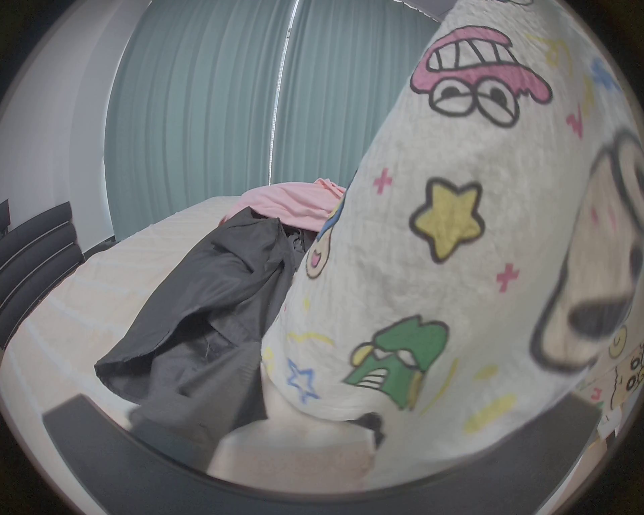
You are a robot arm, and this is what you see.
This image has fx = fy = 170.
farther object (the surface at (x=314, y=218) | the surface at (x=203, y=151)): The surface at (x=203, y=151)
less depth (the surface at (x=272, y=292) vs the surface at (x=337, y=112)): The surface at (x=272, y=292)
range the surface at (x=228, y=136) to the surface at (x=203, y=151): 23.3 cm
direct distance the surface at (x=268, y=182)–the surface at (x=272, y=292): 131.9 cm
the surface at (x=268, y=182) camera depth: 127.9 cm
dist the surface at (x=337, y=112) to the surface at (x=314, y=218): 135.5 cm
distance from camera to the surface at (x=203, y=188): 118.1 cm
